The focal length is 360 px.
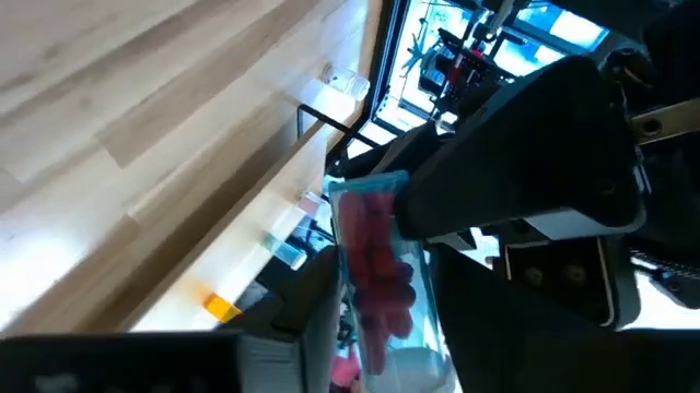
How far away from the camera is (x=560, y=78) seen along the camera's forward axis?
11.8cm

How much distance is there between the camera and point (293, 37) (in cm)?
38.9

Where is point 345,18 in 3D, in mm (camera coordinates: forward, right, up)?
(470, -16, 239)

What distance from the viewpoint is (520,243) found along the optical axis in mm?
155

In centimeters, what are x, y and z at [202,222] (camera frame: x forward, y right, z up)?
(42.4, -18.5, -3.0)

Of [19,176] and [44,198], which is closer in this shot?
[19,176]

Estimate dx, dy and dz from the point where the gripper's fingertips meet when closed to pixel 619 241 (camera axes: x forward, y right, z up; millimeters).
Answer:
(35, 97, 0)

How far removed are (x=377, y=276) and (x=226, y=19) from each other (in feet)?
0.912

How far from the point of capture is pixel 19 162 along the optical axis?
20.6cm

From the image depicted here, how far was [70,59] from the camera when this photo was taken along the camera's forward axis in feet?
0.662

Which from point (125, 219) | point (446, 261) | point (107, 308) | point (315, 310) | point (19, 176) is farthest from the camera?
point (107, 308)

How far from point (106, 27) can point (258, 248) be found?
344 mm

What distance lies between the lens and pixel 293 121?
49.8cm

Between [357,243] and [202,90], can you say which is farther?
[202,90]

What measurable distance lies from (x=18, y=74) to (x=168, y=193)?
0.170m

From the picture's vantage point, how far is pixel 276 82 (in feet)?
1.330

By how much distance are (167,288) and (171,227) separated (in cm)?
6.5

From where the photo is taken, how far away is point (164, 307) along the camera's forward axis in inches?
14.02

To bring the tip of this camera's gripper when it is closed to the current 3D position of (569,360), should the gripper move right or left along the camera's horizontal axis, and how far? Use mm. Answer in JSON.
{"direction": "right", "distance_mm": 18}

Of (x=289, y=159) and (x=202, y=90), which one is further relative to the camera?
(x=289, y=159)

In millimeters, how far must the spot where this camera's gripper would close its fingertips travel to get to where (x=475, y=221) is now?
31

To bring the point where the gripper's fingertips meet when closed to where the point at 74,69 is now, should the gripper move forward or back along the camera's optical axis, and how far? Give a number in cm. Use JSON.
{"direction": "forward", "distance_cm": 9.7}

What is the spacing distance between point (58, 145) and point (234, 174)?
0.699 ft

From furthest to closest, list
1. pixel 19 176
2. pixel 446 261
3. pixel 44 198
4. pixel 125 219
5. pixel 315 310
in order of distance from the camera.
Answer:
pixel 125 219 → pixel 44 198 → pixel 19 176 → pixel 446 261 → pixel 315 310

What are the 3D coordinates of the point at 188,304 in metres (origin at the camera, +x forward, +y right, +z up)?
(0.399, -0.191, -0.121)

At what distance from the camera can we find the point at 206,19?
0.271 metres

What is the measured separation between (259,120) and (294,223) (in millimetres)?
219
